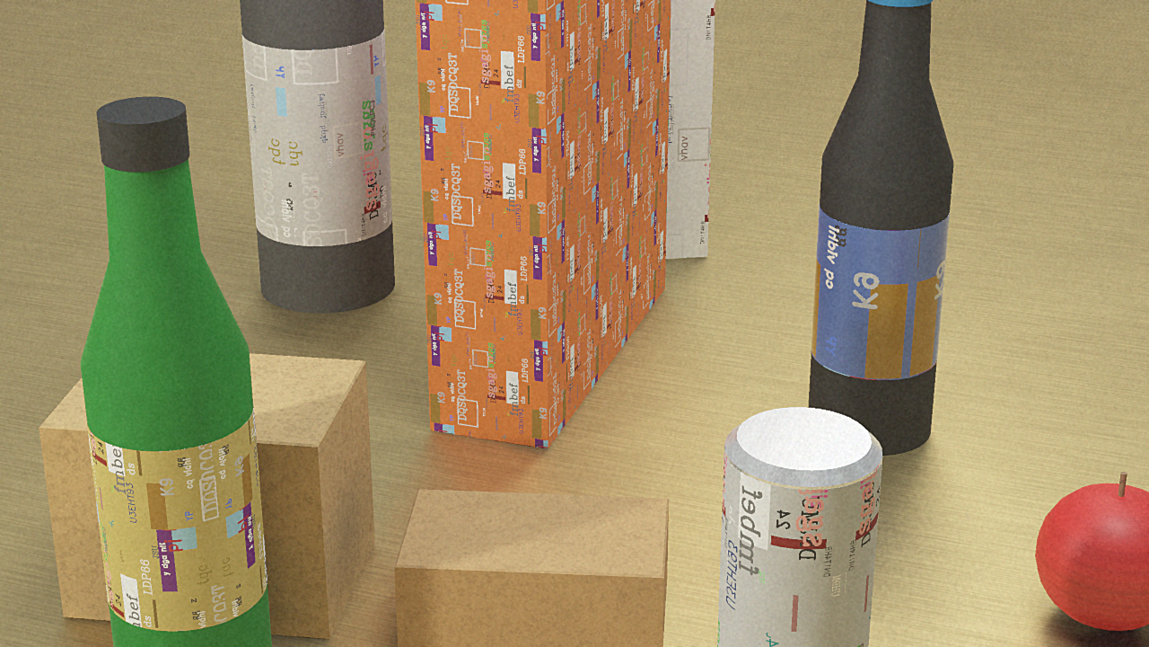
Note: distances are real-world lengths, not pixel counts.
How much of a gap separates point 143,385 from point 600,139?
13.03 inches

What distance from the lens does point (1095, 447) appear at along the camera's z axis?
928 mm

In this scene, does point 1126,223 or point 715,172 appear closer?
point 1126,223

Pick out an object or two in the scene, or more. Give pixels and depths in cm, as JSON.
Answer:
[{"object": "bottle", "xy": [170, 406], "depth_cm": 67.7}]

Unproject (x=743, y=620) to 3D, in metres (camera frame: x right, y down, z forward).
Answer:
(0.058, 0.101, 0.661)

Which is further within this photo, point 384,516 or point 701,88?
point 701,88

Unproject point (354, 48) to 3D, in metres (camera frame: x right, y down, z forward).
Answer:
(-0.116, -0.144, 1.017)

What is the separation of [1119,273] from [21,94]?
79.7cm

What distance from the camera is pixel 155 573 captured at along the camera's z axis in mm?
704

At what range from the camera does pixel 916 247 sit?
87.8cm

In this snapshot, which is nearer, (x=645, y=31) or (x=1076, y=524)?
(x=1076, y=524)

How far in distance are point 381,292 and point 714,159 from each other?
30.8 centimetres

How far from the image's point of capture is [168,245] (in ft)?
2.19

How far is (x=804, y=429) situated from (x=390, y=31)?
98.6 cm

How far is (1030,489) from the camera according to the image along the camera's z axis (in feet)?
2.92

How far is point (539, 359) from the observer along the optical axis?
90.7 centimetres

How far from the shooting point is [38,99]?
141.7cm

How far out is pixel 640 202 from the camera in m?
1.02
